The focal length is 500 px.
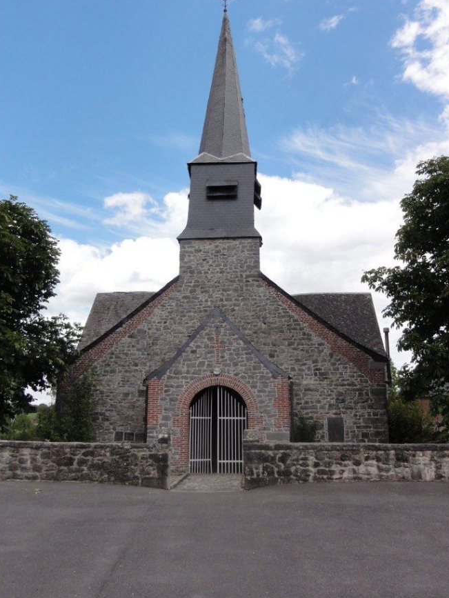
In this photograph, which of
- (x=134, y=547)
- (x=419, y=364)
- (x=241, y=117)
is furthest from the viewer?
(x=241, y=117)

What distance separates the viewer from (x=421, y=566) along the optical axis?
5.62 metres

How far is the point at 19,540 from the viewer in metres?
6.74

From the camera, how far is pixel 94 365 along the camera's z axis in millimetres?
17605

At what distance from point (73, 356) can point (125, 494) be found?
819cm

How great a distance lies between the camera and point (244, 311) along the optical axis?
17.9 metres

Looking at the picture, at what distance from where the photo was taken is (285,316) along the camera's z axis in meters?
17.5

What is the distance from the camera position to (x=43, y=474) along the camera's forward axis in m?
10.9

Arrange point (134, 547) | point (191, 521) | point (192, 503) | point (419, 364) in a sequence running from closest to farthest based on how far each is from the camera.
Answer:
point (134, 547) → point (191, 521) → point (192, 503) → point (419, 364)

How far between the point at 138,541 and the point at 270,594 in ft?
7.58

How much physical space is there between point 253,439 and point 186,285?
7946 mm

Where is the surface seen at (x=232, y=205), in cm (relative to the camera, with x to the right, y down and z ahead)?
(29, -359, 1916)

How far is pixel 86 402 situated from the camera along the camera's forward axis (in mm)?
16957

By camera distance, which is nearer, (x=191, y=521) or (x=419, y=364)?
(x=191, y=521)

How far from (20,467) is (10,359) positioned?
4.25m

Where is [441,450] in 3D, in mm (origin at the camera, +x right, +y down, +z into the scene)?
(4434, 3094, 10333)

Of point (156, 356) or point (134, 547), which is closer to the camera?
point (134, 547)

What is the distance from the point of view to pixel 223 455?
589 inches

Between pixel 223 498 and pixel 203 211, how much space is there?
12.0 meters

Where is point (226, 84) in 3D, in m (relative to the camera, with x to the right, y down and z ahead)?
(0.09, -9.58, 22.24)

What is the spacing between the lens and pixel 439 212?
46.4 feet

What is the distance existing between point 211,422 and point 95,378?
15.8ft

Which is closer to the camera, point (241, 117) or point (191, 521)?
point (191, 521)
